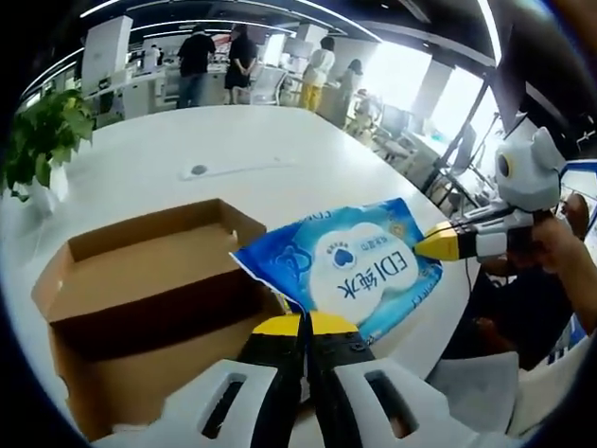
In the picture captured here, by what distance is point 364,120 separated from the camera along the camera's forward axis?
351.0 centimetres

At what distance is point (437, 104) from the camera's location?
2959mm

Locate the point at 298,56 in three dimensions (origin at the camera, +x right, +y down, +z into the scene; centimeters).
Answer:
(-3.6, -297.2, 262.5)

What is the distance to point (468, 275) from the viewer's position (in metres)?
0.397

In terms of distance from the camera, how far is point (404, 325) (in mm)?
271

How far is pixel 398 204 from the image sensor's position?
19.5 cm

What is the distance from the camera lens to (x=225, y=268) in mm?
188

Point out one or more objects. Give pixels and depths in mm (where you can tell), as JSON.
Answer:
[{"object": "shoe box", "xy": [138, 301]}, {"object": "wipes pack", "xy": [351, 263], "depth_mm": 144}]

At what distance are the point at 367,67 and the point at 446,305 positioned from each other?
5.648m

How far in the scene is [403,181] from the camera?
0.667 meters

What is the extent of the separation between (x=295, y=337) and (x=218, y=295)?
14.7cm

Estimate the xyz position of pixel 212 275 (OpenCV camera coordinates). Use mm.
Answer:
(-83, 49, 176)

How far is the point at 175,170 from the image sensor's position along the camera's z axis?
399mm

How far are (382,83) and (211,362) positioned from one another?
550.9 centimetres

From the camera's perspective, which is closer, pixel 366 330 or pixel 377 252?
pixel 366 330

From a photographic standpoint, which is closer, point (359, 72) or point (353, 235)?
point (353, 235)

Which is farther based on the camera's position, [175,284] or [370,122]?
[370,122]

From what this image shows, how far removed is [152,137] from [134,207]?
0.355 meters
